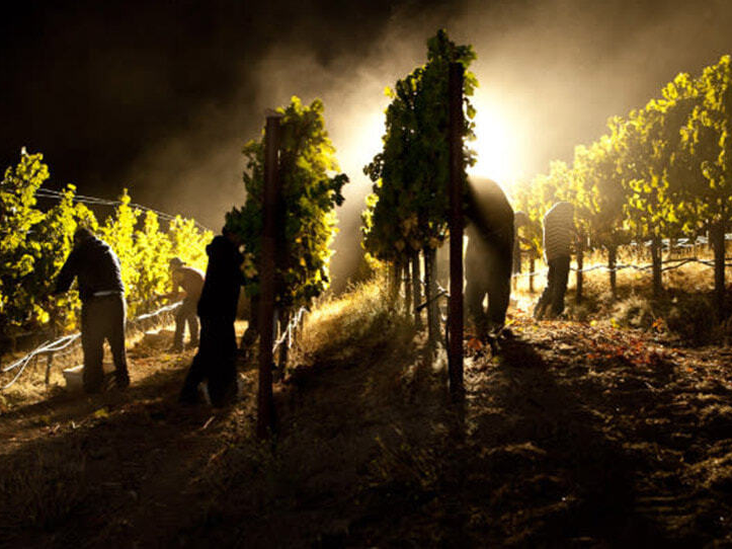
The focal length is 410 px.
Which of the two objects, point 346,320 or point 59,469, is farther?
point 346,320

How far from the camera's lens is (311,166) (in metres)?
5.07

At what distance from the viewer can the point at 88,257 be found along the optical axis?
250 inches

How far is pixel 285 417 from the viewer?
15.1 feet

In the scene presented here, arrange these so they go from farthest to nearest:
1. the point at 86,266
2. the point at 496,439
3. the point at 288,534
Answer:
the point at 86,266, the point at 496,439, the point at 288,534

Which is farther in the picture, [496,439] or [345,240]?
[345,240]

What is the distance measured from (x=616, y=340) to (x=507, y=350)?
1.55m

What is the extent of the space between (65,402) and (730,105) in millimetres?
11912

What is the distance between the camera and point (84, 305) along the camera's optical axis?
250 inches

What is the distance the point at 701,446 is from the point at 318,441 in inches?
117

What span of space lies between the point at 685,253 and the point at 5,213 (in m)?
20.0

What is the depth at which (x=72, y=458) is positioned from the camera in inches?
159

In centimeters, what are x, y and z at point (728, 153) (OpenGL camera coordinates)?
(620, 207, -684)

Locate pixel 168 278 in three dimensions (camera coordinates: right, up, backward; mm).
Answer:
(-7991, -142, -16948)

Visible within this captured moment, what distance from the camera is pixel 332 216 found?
6.03 meters

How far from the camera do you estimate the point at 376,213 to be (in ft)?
20.2

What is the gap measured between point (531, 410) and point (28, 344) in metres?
20.3

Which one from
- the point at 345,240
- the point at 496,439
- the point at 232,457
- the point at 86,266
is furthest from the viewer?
the point at 345,240

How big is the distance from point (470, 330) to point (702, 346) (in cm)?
322

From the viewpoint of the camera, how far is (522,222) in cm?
791

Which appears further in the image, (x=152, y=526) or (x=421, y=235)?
(x=421, y=235)

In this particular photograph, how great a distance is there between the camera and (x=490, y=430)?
131 inches

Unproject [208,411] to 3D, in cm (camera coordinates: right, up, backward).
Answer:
(-198, -172, -524)
